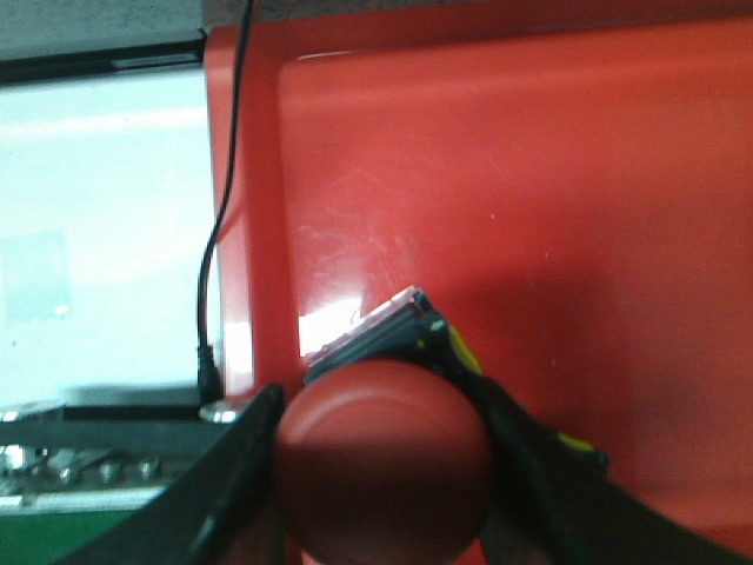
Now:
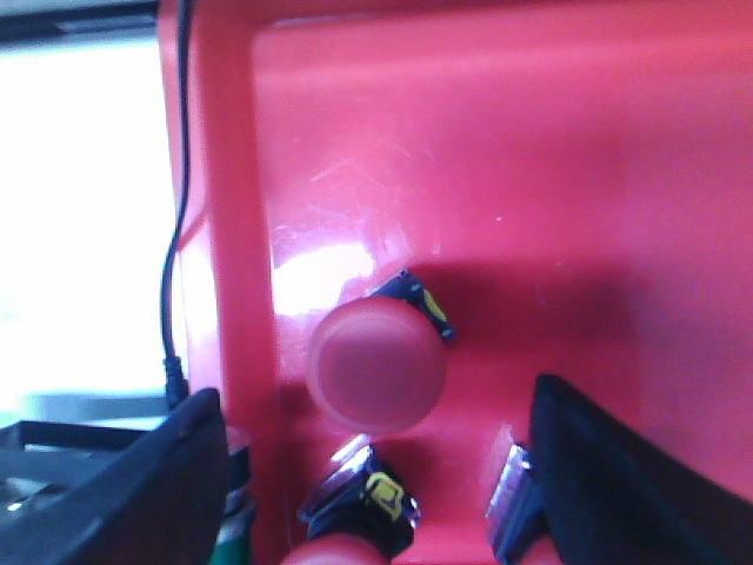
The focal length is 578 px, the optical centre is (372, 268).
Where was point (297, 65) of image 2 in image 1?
[316, 91]
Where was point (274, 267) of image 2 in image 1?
[297, 263]
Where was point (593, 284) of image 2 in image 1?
[577, 270]
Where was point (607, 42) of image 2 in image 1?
[577, 67]
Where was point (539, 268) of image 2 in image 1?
[530, 258]
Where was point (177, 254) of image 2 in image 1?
[215, 247]
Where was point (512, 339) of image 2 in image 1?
[509, 322]
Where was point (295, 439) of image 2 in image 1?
hidden
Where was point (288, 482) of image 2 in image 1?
hidden
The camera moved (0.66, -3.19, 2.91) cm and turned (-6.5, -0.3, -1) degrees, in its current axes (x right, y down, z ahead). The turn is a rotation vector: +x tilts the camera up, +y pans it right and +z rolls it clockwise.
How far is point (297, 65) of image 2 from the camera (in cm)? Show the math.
Match in image 1: (316, 91)
Lens distortion: small
Corrected for the turn = (316, 91) rotated by (6.5, 0.3, 1) degrees = (321, 15)
Shift in y = 15 − 65 = -50 px
Pixels from centre = 15 − 268 = -253 px
Depth = (focal length × move down − pixels from centre × move ahead) / shift = (578 × (-3.19) − (-253) × 2.91) / (-50) = (-1843.82 − (-736.23)) / (-50) = -1107.59 / (-50) = 22.2 cm
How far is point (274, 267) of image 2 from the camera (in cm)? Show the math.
Match in image 1: (297, 263)
Lens distortion: small
Corrected for the turn = (297, 263) rotated by (6.5, 0.3, 1) degrees = (300, 196)
Shift in y = 196 − 267 = -71 px
Pixels from centre = 196 − 268 = -72 px
Depth = (focal length × move down − pixels from centre × move ahead) / shift = (578 × (-3.19) − (-72) × 2.91) / (-71) = (-1843.82 − (-209.52)) / (-71) = -1634.3 / (-71) = 23.0 cm
